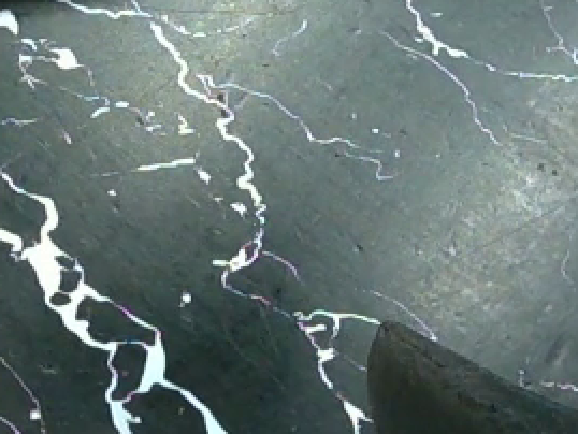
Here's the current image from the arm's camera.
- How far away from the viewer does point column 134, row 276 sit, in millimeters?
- about 255 millimeters
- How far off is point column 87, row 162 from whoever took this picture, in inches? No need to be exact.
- about 10 inches
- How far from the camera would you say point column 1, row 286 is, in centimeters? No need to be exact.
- about 25 centimeters
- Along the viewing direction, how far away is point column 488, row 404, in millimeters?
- about 108 millimeters
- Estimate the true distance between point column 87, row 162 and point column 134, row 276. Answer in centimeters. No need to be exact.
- about 4 centimeters
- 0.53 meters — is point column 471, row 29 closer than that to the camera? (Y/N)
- Y
